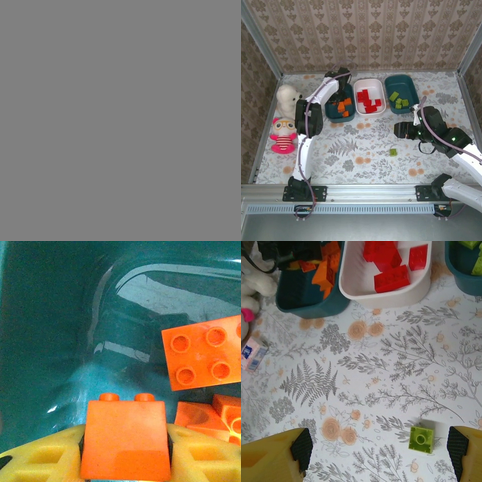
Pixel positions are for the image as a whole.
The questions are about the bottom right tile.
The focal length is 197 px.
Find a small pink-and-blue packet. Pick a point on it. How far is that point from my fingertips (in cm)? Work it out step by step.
Where the fingertips would meet: pixel (380, 436), depth ≈ 9.3 cm
Small pink-and-blue packet: pixel (252, 354), depth ≈ 47.0 cm
Forward = object depth - fingertip depth = 47.0 - 9.3 = 37.7 cm
Right of the fingertips ≈ -30.4 cm
Down from the fingertips ≈ -5.3 cm
Straight-line distance = √(forward² + right² + down²) = √(37.7² + (-30.4)² + (-5.3)²) = 48.7 cm
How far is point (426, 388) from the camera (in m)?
0.308
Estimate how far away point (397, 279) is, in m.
0.352
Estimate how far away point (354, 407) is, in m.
0.351
